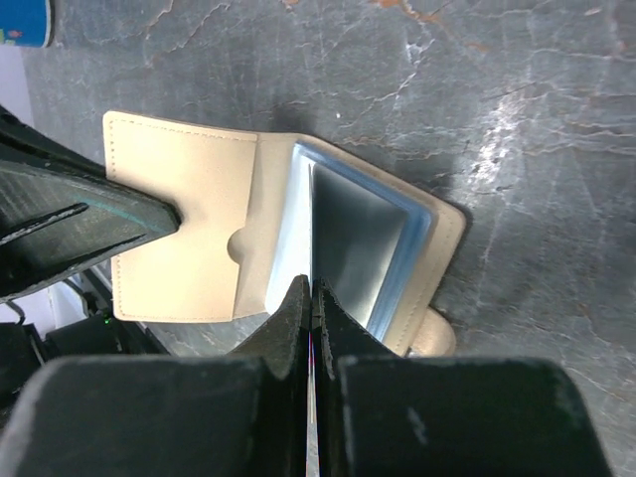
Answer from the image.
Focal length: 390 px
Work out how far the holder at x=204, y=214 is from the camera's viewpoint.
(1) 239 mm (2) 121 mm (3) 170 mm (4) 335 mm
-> (3) 170 mm
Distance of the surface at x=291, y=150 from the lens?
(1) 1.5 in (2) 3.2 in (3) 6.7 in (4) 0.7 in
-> (3) 6.7 in
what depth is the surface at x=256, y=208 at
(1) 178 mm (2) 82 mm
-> (1) 178 mm
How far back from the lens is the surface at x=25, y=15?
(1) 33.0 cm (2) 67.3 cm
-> (1) 33.0 cm
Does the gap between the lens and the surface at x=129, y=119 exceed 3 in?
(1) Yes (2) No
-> (1) Yes
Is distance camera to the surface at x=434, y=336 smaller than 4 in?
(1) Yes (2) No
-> (2) No
